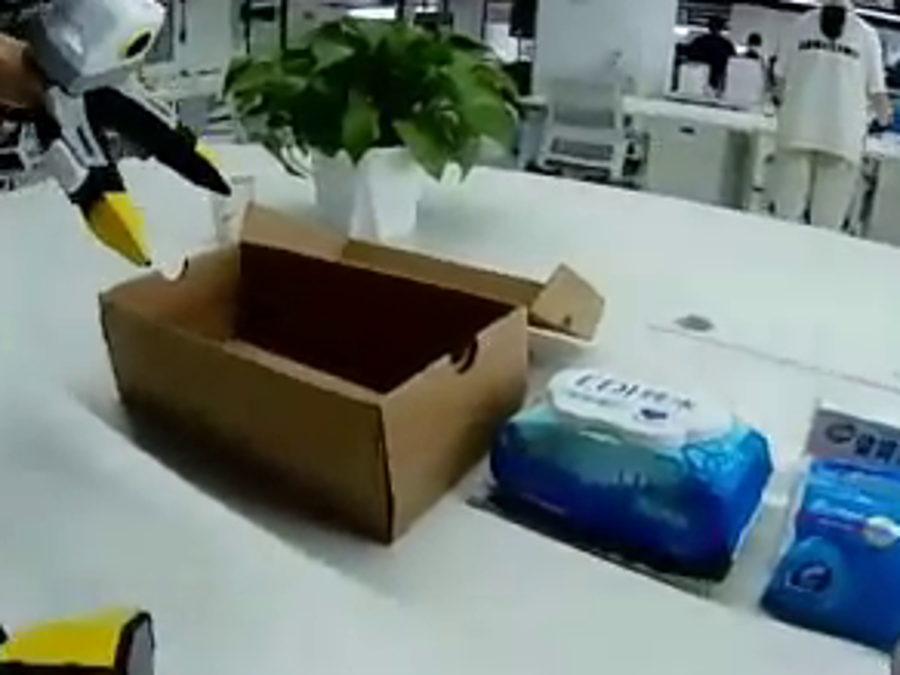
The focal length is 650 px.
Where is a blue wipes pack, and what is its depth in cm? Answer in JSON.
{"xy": [636, 473], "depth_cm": 33.3}
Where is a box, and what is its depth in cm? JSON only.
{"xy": [876, 426], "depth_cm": 36.0}
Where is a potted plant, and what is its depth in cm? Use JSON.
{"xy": [371, 106], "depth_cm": 71.8}
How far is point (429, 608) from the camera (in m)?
0.299
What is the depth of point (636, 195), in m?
1.212
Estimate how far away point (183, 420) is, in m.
0.403
